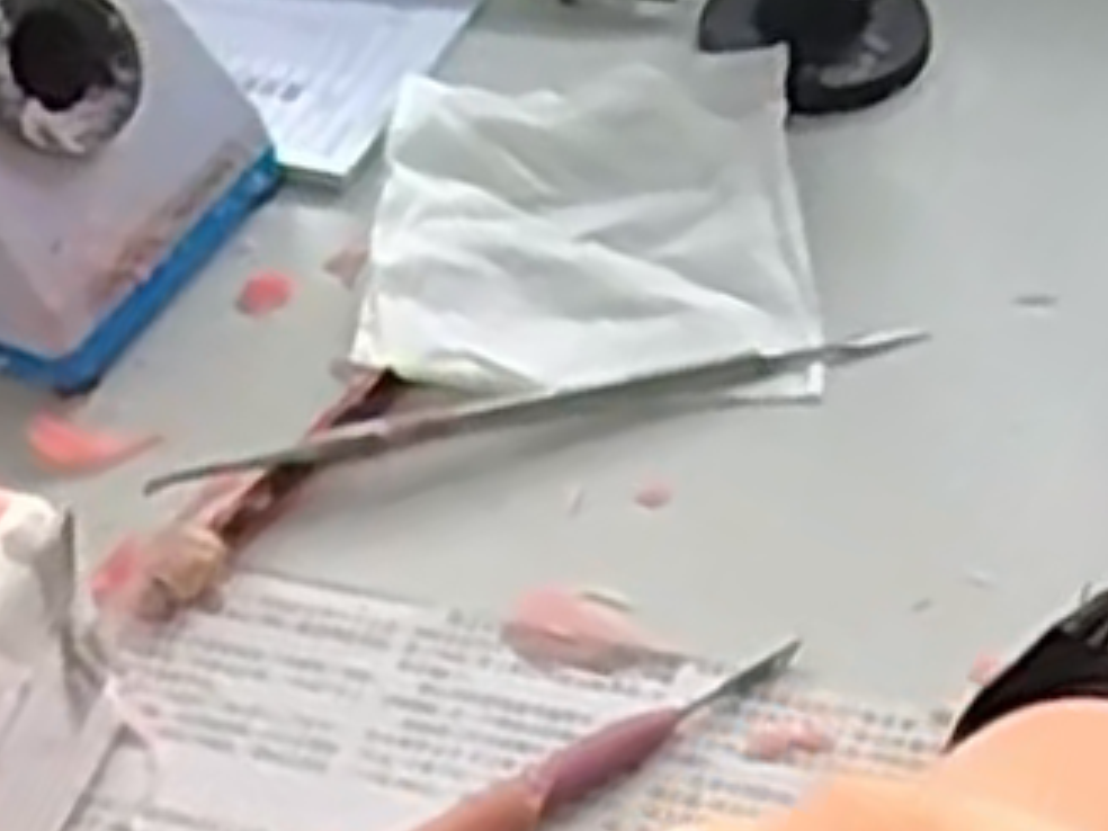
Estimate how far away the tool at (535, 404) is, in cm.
46.4
